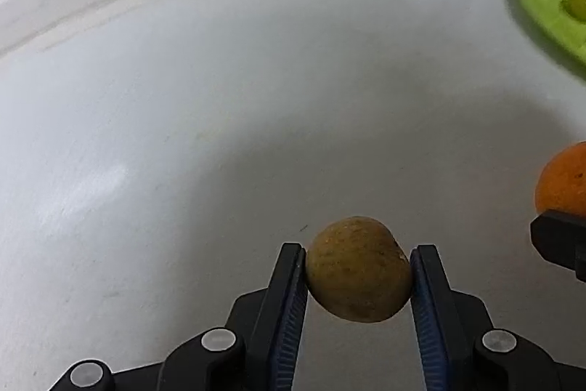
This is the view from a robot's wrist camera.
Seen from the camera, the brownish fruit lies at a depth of 102 millimetres.
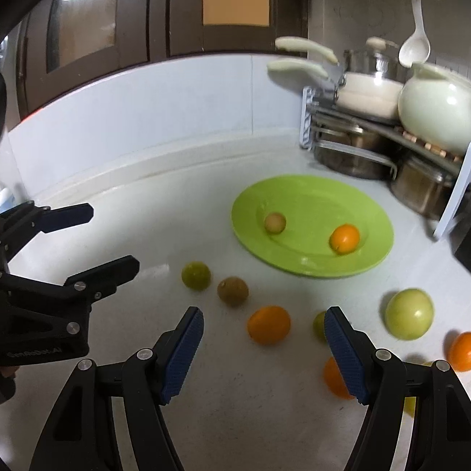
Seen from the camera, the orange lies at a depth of 169 millimetres.
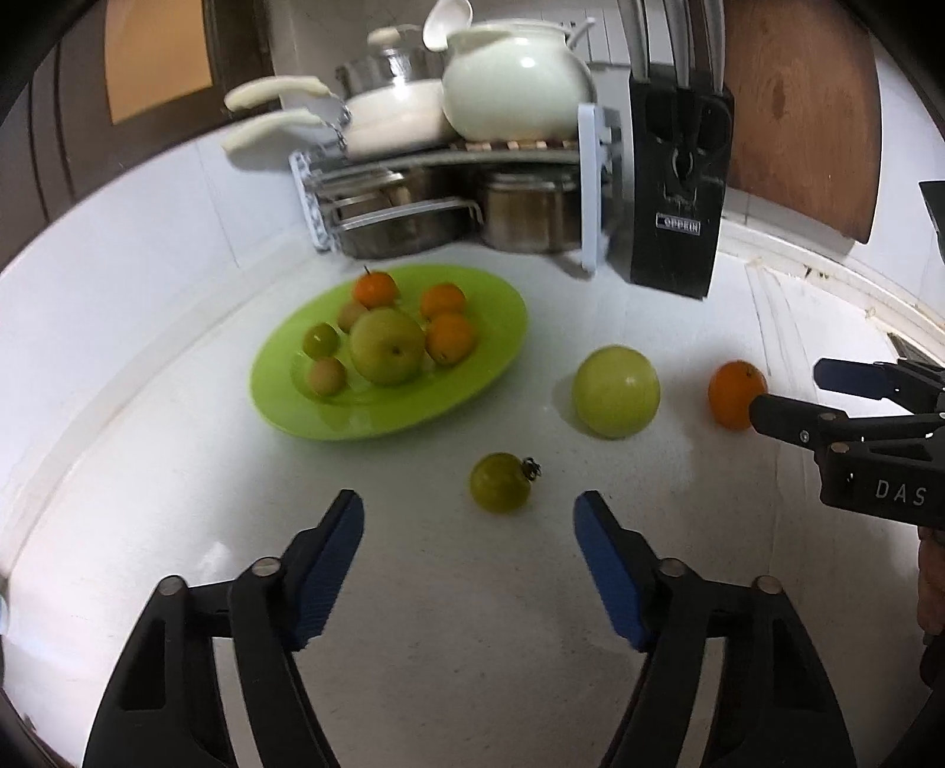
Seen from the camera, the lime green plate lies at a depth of 260 millimetres.
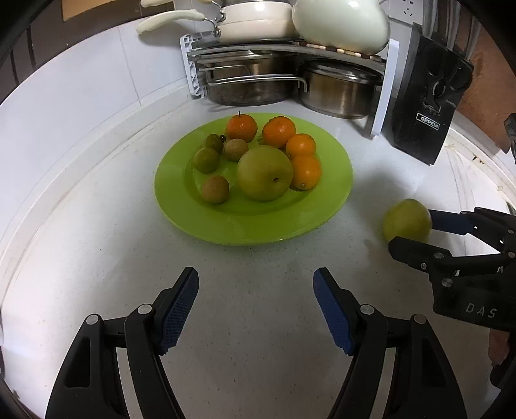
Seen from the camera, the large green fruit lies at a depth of 158 millimetres.
